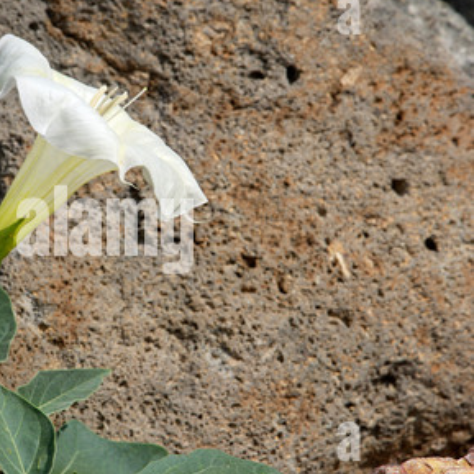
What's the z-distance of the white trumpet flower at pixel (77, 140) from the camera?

0.454 m

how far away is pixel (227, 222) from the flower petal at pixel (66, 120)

0.229 m

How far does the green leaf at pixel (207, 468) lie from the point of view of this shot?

0.511 m

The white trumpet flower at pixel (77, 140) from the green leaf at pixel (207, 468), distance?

0.150 m

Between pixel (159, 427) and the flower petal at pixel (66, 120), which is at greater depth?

Pixel (159, 427)

